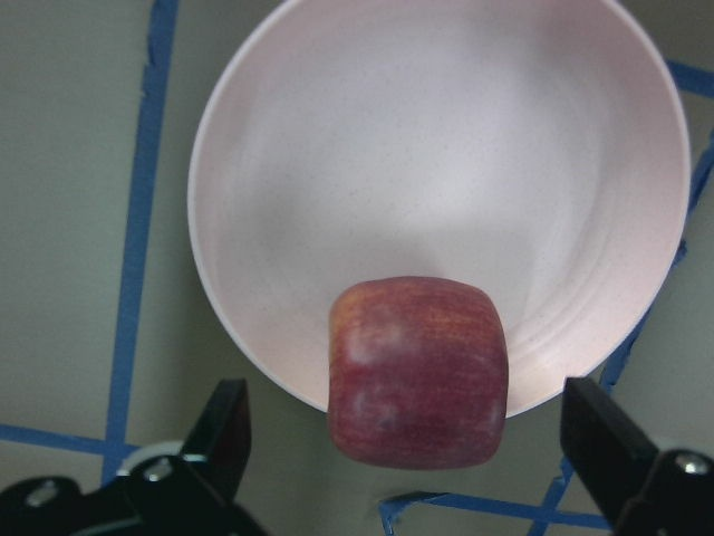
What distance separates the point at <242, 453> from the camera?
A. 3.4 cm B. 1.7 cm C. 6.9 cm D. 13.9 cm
D. 13.9 cm
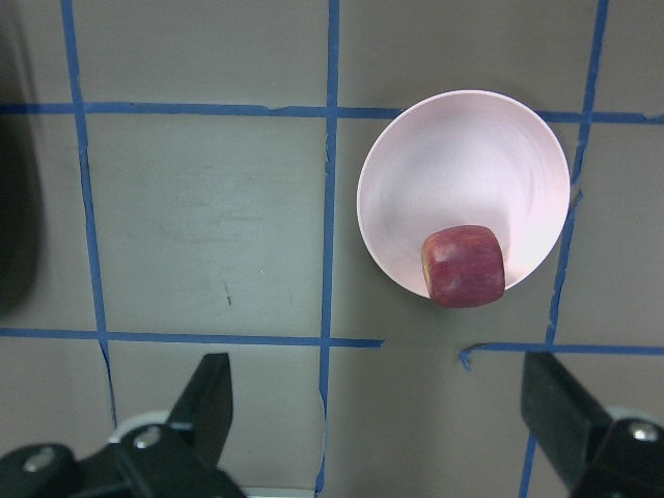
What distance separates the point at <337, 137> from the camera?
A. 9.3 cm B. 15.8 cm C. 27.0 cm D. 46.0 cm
D. 46.0 cm
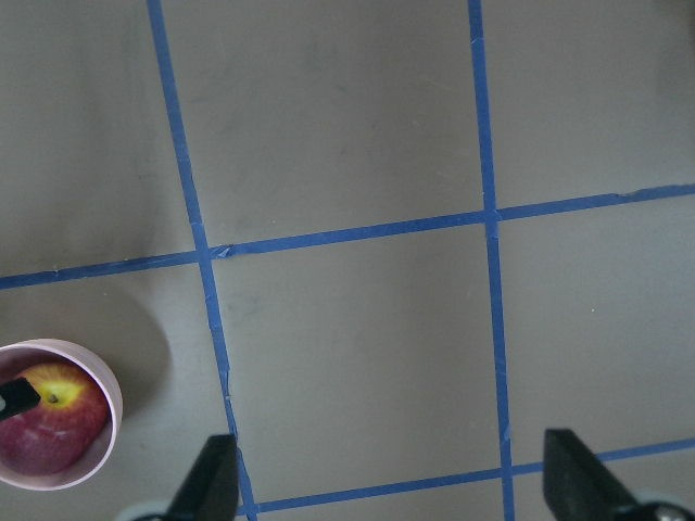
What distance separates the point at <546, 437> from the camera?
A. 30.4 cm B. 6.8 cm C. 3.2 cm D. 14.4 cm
D. 14.4 cm
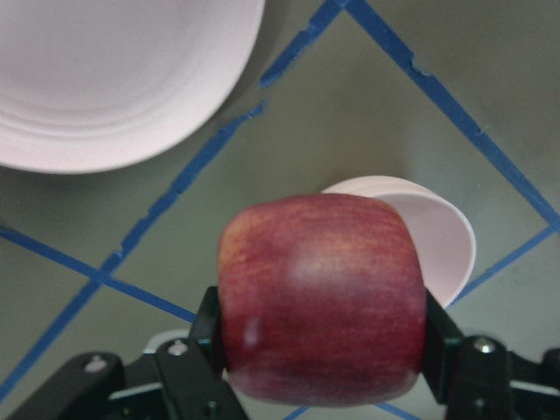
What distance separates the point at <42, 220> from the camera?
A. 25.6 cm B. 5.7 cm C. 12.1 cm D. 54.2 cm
A. 25.6 cm
